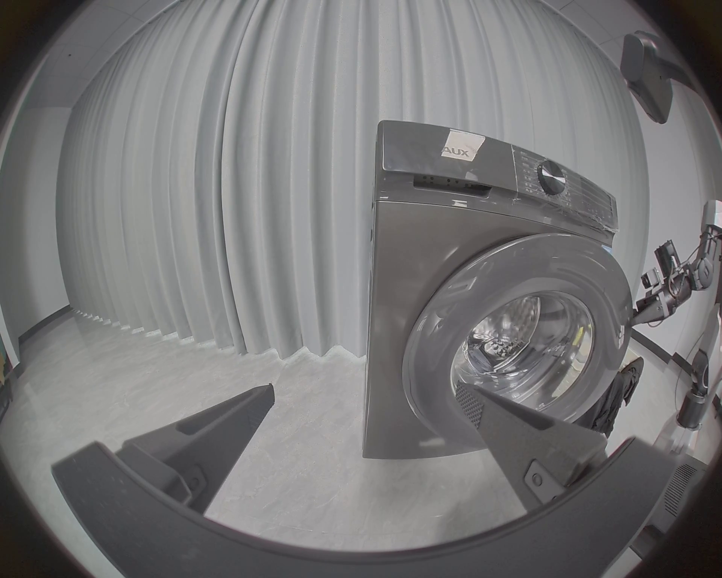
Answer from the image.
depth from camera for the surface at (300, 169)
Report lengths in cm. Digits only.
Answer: 69.7
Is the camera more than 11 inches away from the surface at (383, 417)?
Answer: yes
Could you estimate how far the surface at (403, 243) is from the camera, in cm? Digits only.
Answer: 27.9
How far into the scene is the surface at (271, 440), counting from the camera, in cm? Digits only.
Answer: 53.3
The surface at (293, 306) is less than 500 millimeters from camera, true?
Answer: no
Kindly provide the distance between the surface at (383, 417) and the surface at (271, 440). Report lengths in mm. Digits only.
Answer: 441
